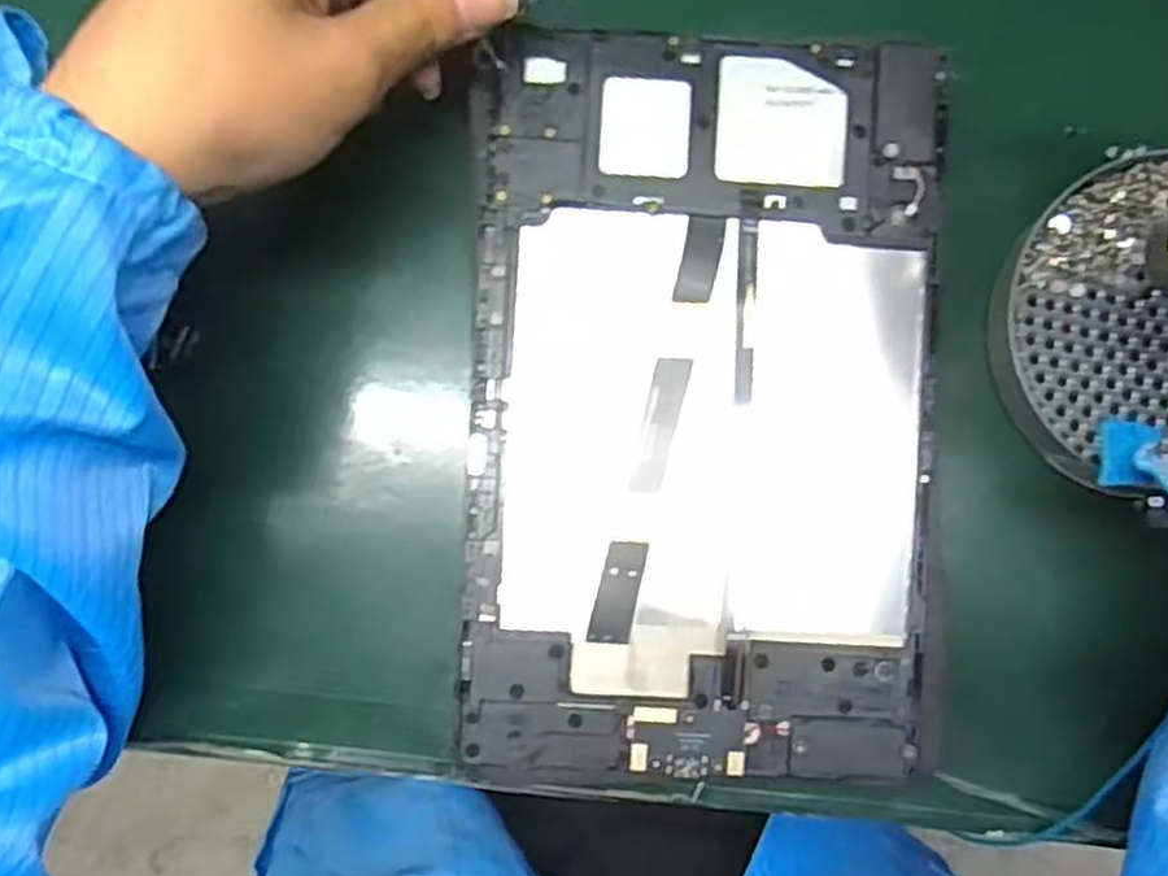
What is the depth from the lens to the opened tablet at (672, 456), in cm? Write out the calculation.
Edges: (710, 40), (682, 781)
Actual size across the line of sight ~ 24.2 cm
Size in pixels = sqrt((710 - 682)**2 + (781 - 40)**2) = 742 px
Focal length ~ 930 px
Depth = focal length * actual size / size in pixels = 930 * 24.2 / 742 = 30.3 cm
